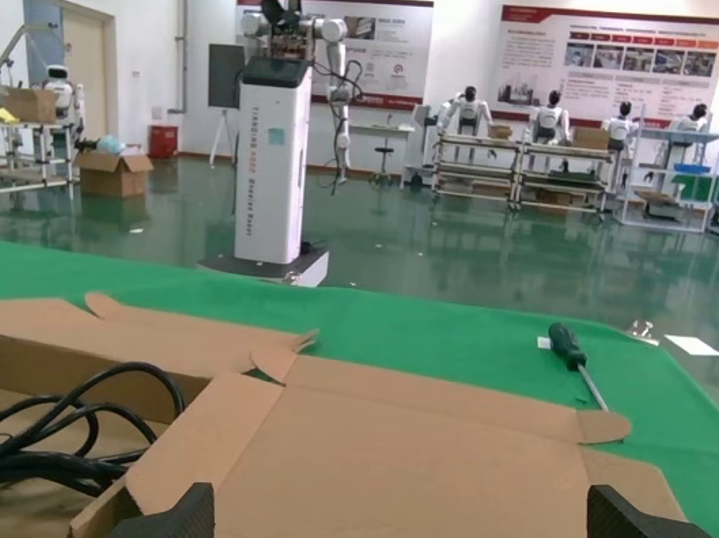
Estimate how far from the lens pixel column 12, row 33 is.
Approx. 5.15 m
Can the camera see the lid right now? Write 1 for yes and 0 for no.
1
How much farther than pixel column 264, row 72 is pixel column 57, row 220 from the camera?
Approx. 1.73 m
